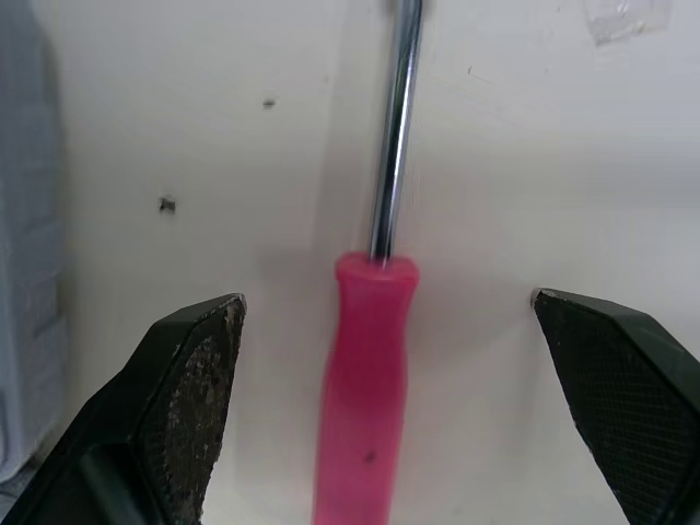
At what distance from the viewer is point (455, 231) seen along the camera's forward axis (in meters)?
0.095

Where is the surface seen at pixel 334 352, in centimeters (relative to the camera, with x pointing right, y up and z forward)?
(-0.5, -2.2, 10.1)

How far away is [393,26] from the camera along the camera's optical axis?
8.5 cm

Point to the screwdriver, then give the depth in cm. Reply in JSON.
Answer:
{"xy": [372, 286], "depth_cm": 9.4}

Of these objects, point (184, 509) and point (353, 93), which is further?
point (353, 93)

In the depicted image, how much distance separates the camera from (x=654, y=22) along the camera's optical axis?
0.271 ft

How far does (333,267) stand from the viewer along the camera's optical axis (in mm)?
99

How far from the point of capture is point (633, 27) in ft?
0.272

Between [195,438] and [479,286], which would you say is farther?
[479,286]

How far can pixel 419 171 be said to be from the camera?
93 mm

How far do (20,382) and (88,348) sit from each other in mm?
15

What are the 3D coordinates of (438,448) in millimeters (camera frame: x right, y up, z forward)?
(21, -48, 107)

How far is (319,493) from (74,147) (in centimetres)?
10.0

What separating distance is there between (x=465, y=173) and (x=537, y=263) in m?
0.026

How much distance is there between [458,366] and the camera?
0.102 meters

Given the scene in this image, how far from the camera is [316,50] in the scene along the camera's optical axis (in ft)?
0.284

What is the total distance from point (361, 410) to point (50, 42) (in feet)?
0.331
